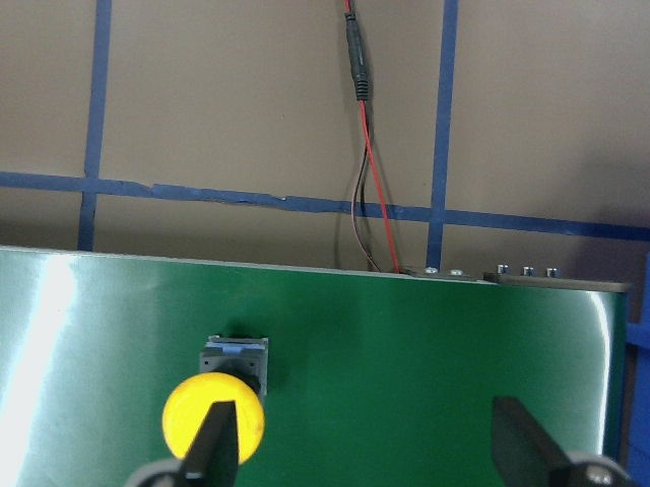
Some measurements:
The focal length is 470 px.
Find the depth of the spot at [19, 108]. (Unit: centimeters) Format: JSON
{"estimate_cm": 31.6}
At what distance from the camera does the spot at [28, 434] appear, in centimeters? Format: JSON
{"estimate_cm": 24.5}
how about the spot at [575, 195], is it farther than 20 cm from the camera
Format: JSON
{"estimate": true}
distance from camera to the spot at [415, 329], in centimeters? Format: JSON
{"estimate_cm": 25.9}
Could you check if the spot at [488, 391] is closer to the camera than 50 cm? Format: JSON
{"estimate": true}
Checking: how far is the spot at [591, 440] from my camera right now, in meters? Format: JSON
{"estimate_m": 0.261}
